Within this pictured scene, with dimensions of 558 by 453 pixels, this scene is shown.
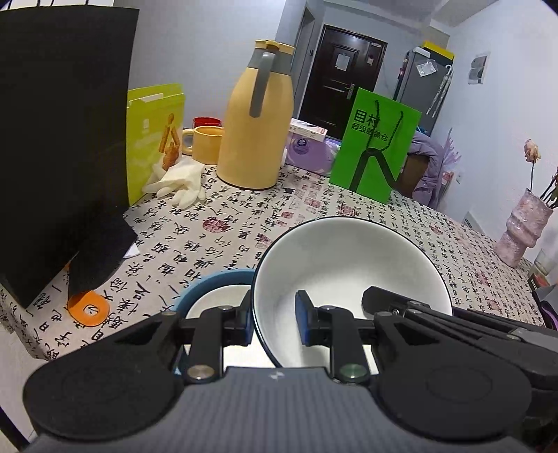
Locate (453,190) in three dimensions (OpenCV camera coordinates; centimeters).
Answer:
(143.5, -33.8, 176.3)

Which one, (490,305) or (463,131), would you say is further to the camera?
(463,131)

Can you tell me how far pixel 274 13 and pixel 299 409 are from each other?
3041 millimetres

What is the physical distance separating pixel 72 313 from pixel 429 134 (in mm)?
3392

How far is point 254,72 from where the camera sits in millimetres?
427

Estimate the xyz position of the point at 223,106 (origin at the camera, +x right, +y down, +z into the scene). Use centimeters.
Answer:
(-61.9, -143.1, 270.0)

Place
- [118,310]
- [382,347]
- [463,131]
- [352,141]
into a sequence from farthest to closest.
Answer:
[463,131] → [352,141] → [118,310] → [382,347]

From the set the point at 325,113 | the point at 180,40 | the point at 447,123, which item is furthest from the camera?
the point at 325,113

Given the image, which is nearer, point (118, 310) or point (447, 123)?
point (118, 310)

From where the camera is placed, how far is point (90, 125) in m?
0.243

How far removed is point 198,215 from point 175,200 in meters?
0.056

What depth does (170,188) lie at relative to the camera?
0.450m

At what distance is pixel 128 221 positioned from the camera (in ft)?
1.218

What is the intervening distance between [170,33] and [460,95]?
11.069 feet

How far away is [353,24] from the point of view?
11.099ft

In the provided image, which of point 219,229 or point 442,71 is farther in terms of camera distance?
point 442,71

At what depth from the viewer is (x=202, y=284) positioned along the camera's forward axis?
0.741 feet

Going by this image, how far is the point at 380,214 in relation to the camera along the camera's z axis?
0.605m

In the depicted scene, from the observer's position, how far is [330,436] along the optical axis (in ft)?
0.126

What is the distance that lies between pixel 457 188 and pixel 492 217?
61.6 centimetres

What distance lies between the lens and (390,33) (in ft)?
10.725

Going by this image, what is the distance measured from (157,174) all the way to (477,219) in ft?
5.757

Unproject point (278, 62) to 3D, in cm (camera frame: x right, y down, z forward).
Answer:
(0.1, -31.9, 41.8)
